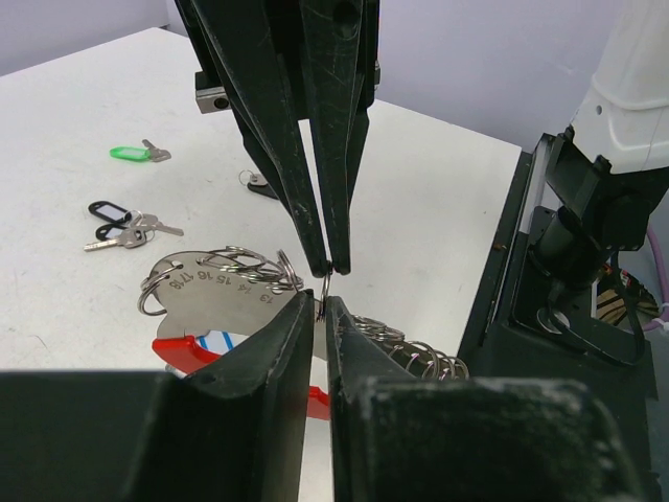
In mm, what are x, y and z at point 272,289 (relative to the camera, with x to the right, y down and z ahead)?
(-22, 12, 152)

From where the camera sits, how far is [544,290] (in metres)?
0.398

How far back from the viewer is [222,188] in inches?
18.08

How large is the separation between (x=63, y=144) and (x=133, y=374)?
0.559 m

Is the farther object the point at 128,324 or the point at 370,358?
the point at 128,324

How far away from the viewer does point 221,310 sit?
0.529 ft

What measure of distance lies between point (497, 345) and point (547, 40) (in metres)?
0.452

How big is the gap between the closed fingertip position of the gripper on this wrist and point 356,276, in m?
0.243

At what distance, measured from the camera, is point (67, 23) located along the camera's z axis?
645mm

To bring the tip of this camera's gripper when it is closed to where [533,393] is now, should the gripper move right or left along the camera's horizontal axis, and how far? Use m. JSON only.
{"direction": "right", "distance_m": 0.021}

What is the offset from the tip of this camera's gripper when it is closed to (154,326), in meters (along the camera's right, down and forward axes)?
(-0.138, 0.040, 0.179)

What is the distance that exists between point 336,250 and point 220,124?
1.545ft

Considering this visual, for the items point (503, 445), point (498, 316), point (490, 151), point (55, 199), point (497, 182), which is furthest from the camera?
point (490, 151)

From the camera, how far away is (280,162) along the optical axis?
0.425 feet

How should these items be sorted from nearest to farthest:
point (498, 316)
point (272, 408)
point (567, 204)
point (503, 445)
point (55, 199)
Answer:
point (503, 445) → point (272, 408) → point (567, 204) → point (498, 316) → point (55, 199)

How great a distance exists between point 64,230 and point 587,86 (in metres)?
0.677

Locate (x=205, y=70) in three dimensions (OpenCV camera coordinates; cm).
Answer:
(-5.3, -7.7, 16.9)

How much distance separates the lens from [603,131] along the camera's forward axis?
0.298 m

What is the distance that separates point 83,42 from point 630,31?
2.522ft

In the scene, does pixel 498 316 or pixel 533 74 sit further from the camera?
pixel 533 74

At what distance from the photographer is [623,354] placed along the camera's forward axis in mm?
361

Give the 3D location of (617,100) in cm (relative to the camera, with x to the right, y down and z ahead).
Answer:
(19.7, -10.7, 28.0)

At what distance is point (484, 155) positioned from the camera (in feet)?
1.897

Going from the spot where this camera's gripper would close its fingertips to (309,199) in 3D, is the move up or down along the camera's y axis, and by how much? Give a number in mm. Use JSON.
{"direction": "up", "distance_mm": 36}

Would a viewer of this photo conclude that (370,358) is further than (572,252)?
No

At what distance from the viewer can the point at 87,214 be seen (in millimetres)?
406

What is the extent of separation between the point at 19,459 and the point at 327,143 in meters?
0.113
